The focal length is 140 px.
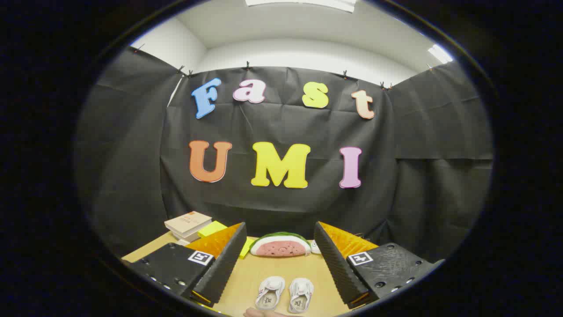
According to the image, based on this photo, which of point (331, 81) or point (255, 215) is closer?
point (255, 215)

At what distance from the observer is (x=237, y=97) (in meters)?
0.925

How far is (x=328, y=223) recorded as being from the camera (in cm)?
83.5

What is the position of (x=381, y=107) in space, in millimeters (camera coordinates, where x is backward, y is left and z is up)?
(-919, -815, 530)

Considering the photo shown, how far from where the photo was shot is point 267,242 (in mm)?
544

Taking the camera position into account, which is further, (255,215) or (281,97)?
(281,97)

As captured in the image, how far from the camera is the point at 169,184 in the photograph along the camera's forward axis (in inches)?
32.18

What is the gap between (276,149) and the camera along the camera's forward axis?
2.925 ft

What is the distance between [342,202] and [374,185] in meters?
0.286

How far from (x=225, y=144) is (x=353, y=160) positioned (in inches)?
34.30

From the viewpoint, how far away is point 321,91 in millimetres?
942

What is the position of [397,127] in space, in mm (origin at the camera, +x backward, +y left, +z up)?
(-865, -931, 322)

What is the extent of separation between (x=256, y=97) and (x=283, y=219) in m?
0.979

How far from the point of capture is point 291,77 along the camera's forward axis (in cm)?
94.0

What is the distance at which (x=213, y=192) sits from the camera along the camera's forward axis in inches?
33.05

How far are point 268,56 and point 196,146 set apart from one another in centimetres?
112.6
